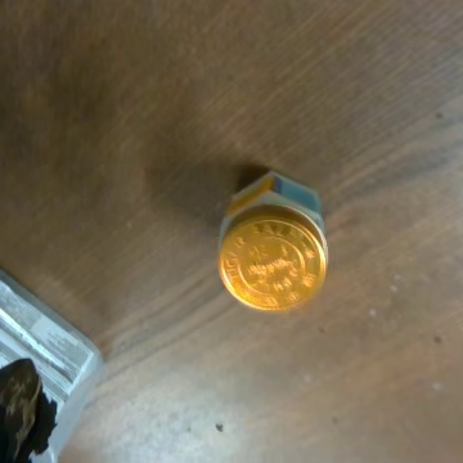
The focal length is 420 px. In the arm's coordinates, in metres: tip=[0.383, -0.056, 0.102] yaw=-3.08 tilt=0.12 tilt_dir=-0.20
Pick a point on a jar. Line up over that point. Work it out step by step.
Jar: pixel (272, 257)
Where the gripper would land: (261, 264)
Offset right in the image ~ 0.003 m
Offset up in the image ~ 0.003 m
Image right, in the arm's axes = (cos(yaw), sin(yaw)) = (cos(-3.08), sin(-3.08)) = (-0.998, -0.062)
Image up, in the arm's axes = (-sin(yaw), cos(yaw)) = (0.062, -0.998)
Move = offset right * image right + offset up * image up = 0.003 * (-0.998, -0.062) + 0.003 * (0.062, -0.998) = (-0.003, -0.003) m
New position = tip + move = (0.383, -0.056) + (-0.003, -0.003) = (0.380, -0.059) m
Length of the move = sqrt((-0.003)**2 + (-0.003)**2) = 0.004 m
Already lined up (within 0.02 m)? 0.004 < 0.02, so yes
